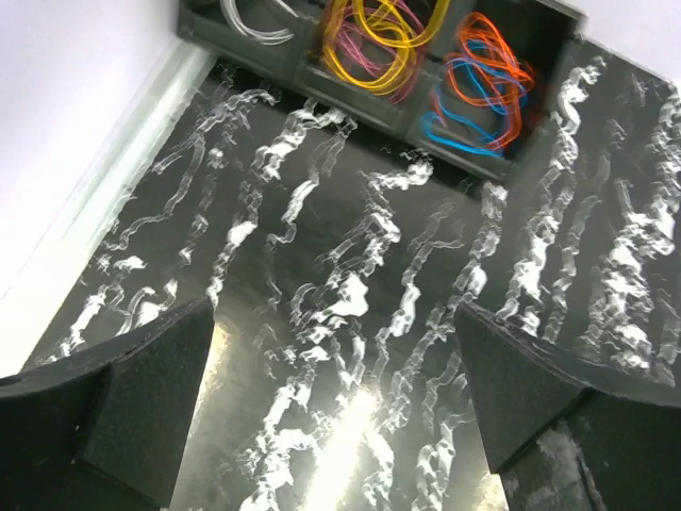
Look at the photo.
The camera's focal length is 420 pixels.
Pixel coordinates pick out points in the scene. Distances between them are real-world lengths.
[request] What distance separates pixel (541, 365) from pixel (495, 240)?
[reply] 36.5 centimeters
[request] How far does the camera sit from pixel (33, 113)?
[reply] 32.3 centimeters
[request] Judging by depth only, is pixel (365, 473) nearer to the viewer than pixel (541, 365)? Reply YES or NO.
[reply] NO
[request] Tell me the distance from the camera to pixel (495, 240).
[reply] 43.3 centimeters
[request] What's the spatial distance between pixel (33, 113) and pixel (154, 197)?
[reply] 11.1 centimeters
[request] Give me the range from the camera to pixel (581, 290).
[reply] 43.5 centimeters
[request] please estimate depth for pixel (277, 269)
[reply] 39.6 centimeters
[request] What's the distance to pixel (154, 197) from the camera position?
[reply] 39.4 centimeters
